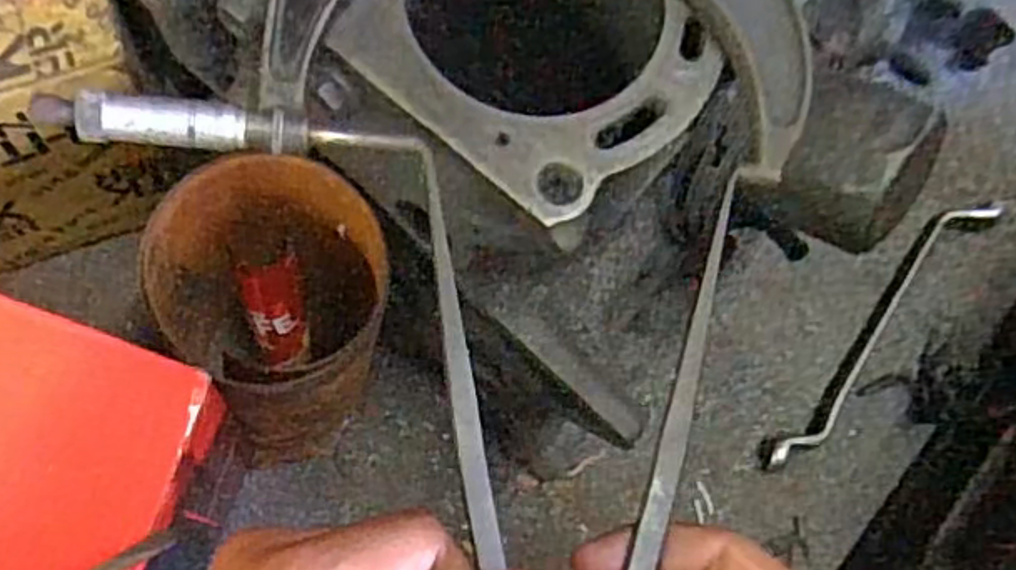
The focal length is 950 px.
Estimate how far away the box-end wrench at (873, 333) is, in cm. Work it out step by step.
Edges: (977, 205), (767, 471)
Physical size across the view ≈ 20.8 cm
Size in pixels = sqrt((977 - 767)^2 + (471 - 205)^2) = 339 px
Distance = focal length * physical size / size in pixels = 950 * 20.8 / 339 = 58.3 cm
